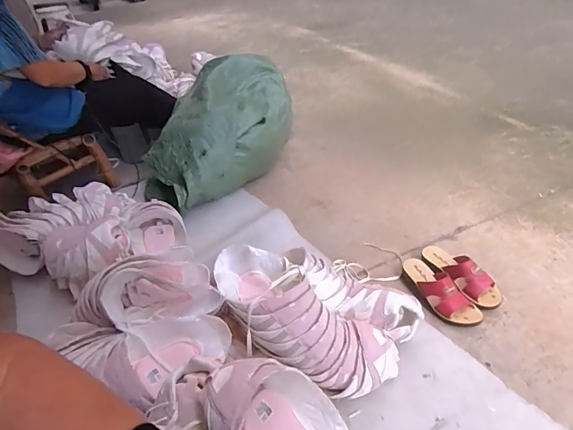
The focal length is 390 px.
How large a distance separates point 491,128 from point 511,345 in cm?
106.3

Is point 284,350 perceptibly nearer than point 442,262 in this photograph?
Yes

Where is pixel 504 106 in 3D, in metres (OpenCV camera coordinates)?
(0.990, -0.494, 1.768)

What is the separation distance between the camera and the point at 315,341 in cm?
71.9

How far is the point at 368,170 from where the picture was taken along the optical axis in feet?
4.754

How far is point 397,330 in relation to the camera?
813 mm

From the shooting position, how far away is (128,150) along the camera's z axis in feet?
5.237

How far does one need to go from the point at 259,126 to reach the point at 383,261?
24.25 inches

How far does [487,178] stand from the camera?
136.3 centimetres

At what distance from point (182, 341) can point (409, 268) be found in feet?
2.014

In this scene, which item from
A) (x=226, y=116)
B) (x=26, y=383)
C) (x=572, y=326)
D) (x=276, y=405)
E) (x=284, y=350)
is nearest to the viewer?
(x=26, y=383)

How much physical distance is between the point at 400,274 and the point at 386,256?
68 mm

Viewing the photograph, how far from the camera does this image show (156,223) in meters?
1.144

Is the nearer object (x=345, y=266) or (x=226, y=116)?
(x=345, y=266)

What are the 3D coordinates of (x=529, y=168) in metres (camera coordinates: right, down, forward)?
(0.881, -0.169, 1.410)

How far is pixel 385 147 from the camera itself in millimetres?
1573

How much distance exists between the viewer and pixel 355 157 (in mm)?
1493

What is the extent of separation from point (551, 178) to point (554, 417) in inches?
35.24

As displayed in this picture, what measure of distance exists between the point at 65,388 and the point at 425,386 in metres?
0.747

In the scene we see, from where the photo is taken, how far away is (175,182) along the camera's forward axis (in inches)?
50.85

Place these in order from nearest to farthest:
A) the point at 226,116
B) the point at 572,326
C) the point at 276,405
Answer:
the point at 276,405 → the point at 572,326 → the point at 226,116

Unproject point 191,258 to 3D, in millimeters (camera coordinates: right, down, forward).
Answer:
(-206, 93, 838)

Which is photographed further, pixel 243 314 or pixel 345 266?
pixel 345 266
